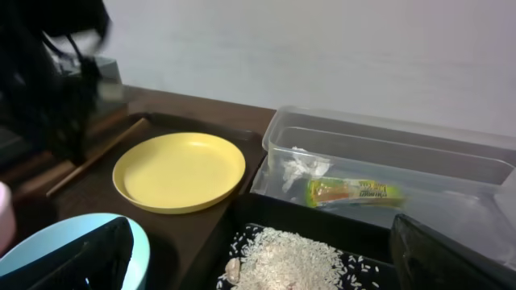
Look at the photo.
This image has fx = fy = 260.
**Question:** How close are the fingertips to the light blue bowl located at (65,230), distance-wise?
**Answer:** about 236 millimetres

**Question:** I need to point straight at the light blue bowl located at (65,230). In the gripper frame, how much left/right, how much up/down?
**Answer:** left by 179 millimetres, down by 104 millimetres

